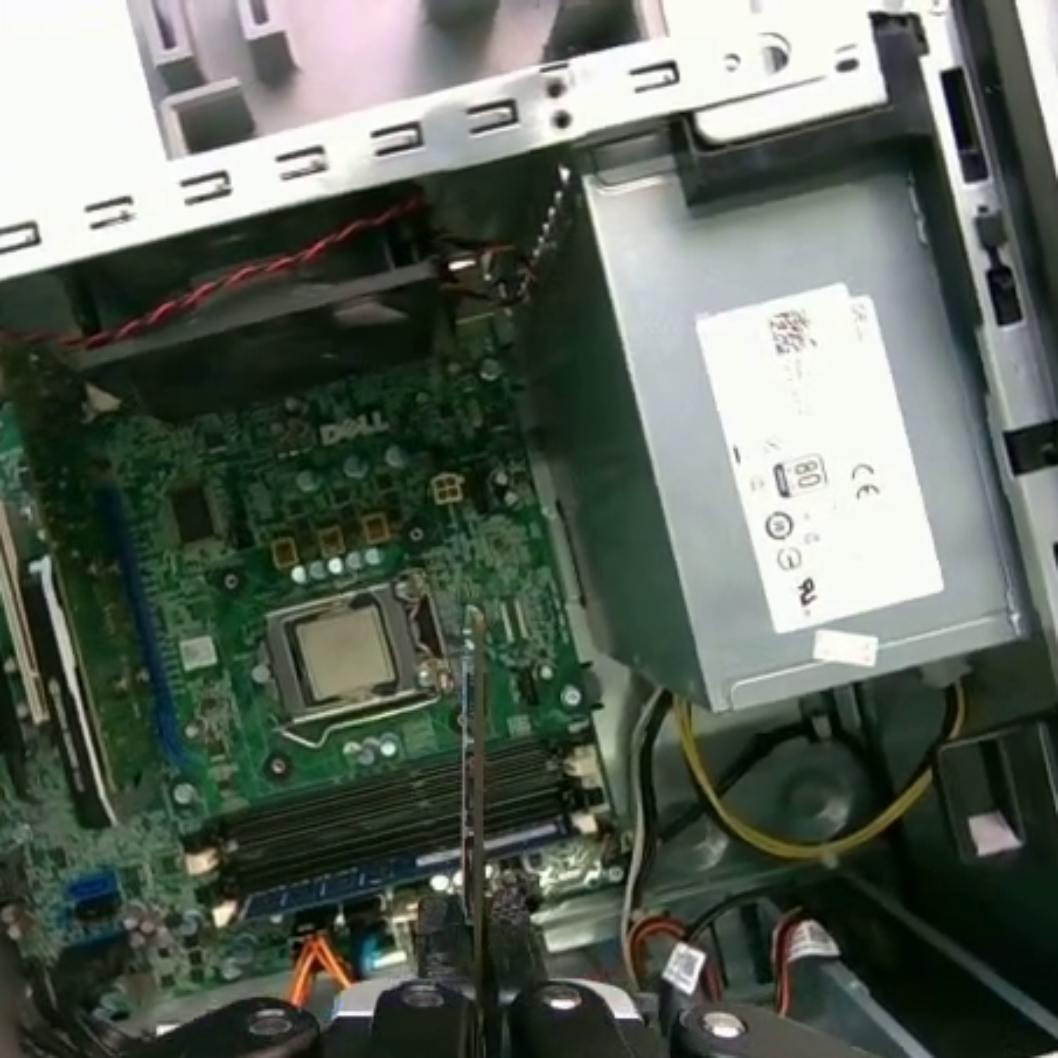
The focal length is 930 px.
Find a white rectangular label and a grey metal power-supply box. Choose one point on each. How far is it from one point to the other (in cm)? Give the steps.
White rectangular label: pixel (799, 367), depth ≈ 22.0 cm
Grey metal power-supply box: pixel (774, 444), depth ≈ 22.1 cm
Gap across the image ≈ 1.9 cm
Depth gap = 22.1 − 22.0 = 0.1 cm
Straight-line distance = √(gap across the image² + depth gap²) = √(1.9² + 0.1²) = 1.9 cm
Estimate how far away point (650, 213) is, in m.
0.219
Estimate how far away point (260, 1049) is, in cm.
10.2
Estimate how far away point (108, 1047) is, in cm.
30.6
